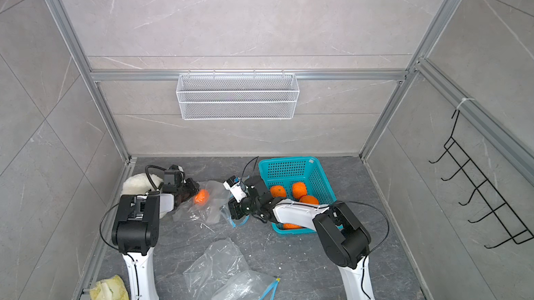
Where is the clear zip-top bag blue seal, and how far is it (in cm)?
(234, 297), 77.0 cm
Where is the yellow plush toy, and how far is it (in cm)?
(110, 296), 79.1 cm
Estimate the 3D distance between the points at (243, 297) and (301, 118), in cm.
75.9
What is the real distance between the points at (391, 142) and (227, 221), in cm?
78.0
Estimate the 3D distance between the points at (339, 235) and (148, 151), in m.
0.999
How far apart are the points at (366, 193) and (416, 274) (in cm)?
34.5
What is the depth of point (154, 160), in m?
1.216
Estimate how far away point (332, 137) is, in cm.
118.4
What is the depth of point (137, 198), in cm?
64.1
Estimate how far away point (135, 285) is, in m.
0.614
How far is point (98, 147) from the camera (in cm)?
103.3
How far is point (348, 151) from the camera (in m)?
1.265
